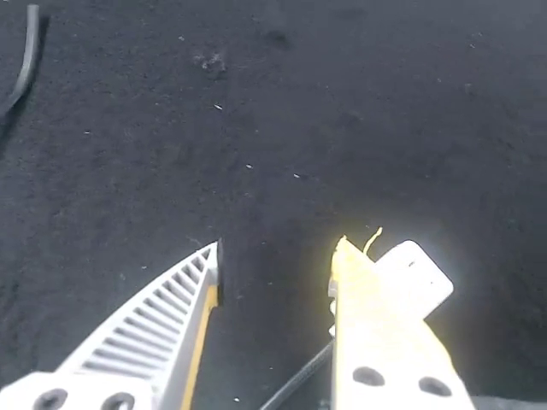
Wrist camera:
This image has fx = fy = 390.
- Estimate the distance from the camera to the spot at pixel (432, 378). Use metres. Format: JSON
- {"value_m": 0.072}
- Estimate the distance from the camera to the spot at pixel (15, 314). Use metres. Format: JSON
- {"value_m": 0.177}
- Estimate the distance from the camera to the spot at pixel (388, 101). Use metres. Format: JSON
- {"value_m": 0.253}
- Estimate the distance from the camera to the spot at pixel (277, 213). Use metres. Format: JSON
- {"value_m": 0.211}
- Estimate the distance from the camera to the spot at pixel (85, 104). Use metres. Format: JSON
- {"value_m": 0.235}
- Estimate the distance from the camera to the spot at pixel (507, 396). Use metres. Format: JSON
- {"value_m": 0.177}
